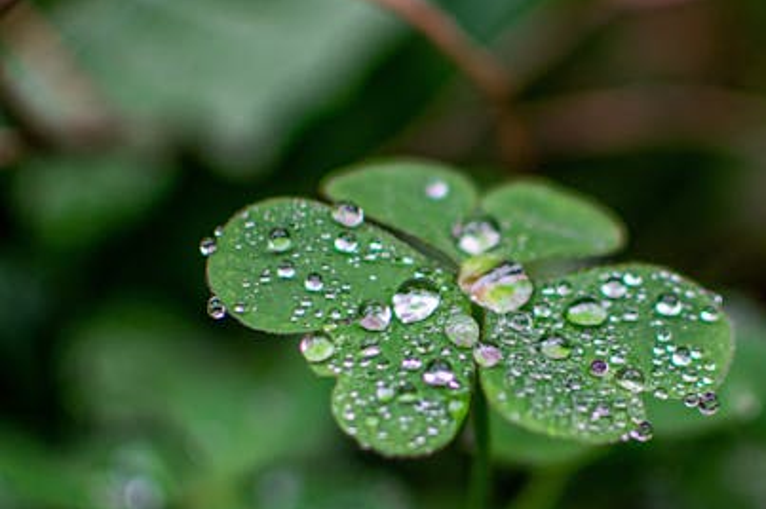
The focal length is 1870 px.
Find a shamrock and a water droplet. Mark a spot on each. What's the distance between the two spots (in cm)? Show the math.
Shamrock: at (468, 306), depth ≈ 8.7 cm
Water droplet: at (495, 283), depth ≈ 8.8 cm
Gap in the image plane ≈ 0.2 cm
Depth gap = 8.8 - 8.7 = 0.1 cm
Distance = sqrt(gap in the image plane^2 + depth gap^2) = sqrt(0.2^2 + 0.1^2) = 0.2 cm
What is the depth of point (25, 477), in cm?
11.4
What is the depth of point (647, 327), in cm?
8.9
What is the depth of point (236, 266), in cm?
8.7
